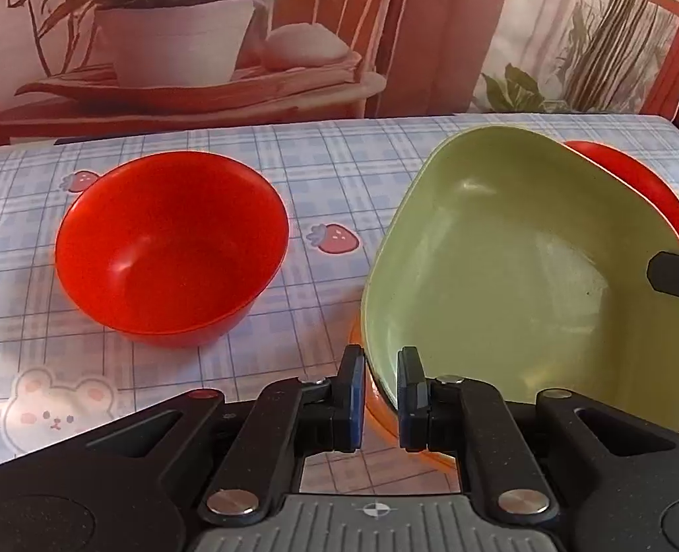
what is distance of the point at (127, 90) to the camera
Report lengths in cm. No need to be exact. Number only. 41
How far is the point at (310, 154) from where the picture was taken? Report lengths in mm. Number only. 351
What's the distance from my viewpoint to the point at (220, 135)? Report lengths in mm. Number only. 359
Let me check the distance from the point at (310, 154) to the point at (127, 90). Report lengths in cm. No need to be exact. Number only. 21
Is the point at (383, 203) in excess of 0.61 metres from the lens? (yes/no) No
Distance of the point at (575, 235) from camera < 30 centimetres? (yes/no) Yes
